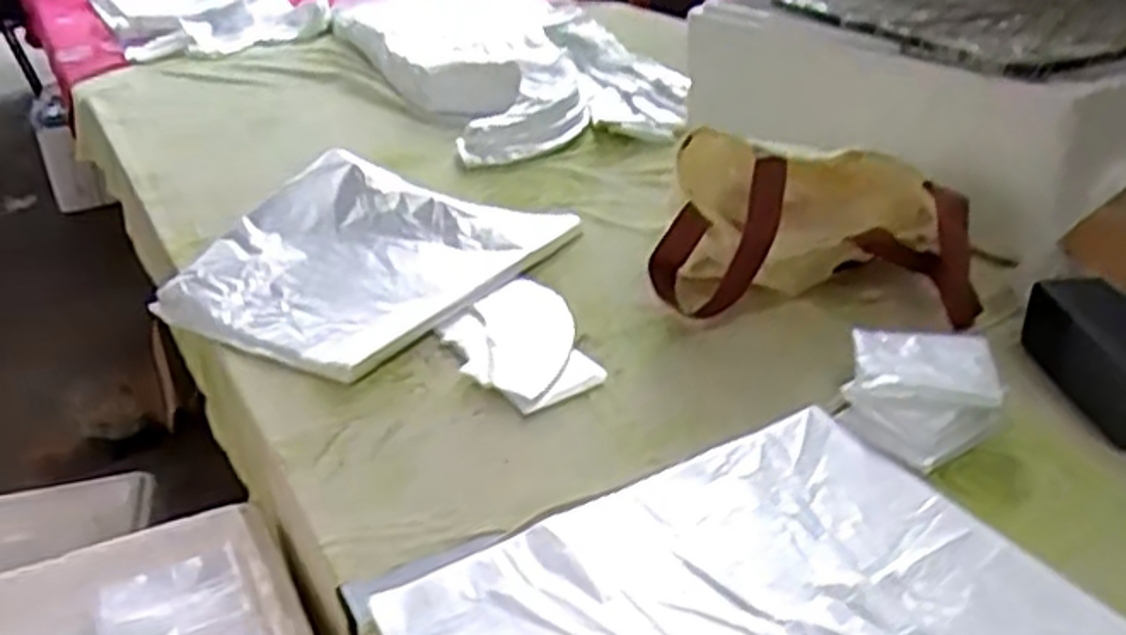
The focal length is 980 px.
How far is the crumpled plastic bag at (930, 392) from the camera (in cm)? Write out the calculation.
Opposite edges: (840, 394), (1004, 394)
True span ≈ 10.4 cm
Apparent span = 1004 − 840 = 164 px
Distance = focal length × true span / apparent span = 980 × 10.4 / 164 = 62.1 cm
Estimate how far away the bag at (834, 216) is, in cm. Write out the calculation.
Opposite edges: (656, 245), (971, 258)
True span ≈ 24.2 cm
Apparent span = √((971 − 656)² + (258 − 245)²) = 315 px
Distance = focal length × true span / apparent span = 980 × 24.2 / 315 = 75.3 cm
